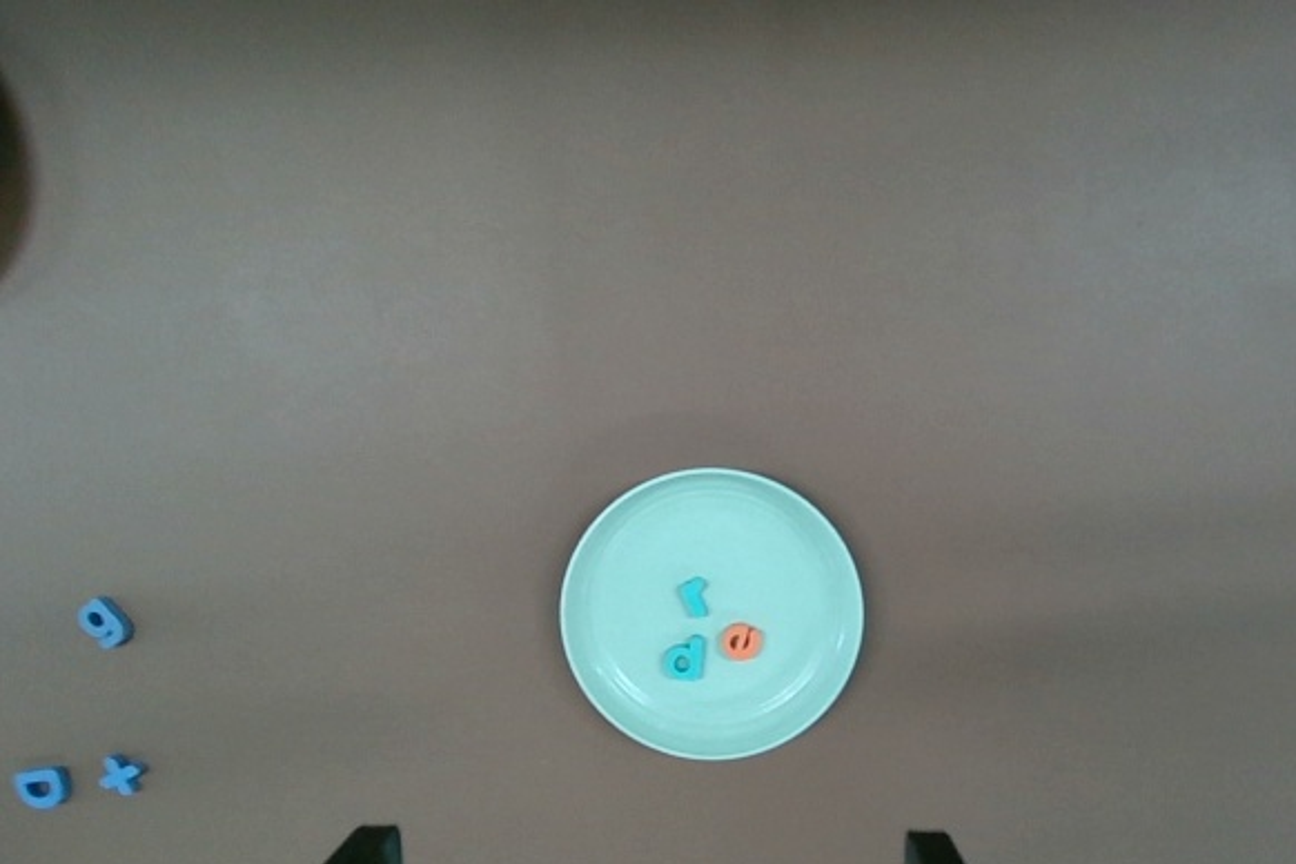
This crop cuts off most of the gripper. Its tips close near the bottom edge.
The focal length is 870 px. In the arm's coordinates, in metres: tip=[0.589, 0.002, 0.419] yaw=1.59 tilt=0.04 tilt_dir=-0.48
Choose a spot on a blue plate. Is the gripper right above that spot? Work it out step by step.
Blue plate: pixel (709, 602)
Where the gripper would land: (708, 532)
Offset right in the picture ≈ -0.001 m
Offset up in the picture ≈ -0.048 m
Picture right, in the arm's axes = (cos(yaw), sin(yaw)) = (cos(1.59), sin(1.59)) = (-0.019, 1.000)
Picture up, in the arm's axes = (-sin(yaw), cos(yaw)) = (-1.000, -0.019)
Move = offset right · picture right + offset up · picture up = -0.001 · (-0.019, 1.000) + (-0.048) · (-1.000, -0.019) = (0.048, 0.000) m
Goal = tip + move = (0.589, 0.002) + (0.048, 0.000) = (0.637, 0.002) m
Length of the move = √(0.048² + 0.000²) = 0.048 m
Lined up (within 0.02 m)? 0.048 ≥ 0.02, so no
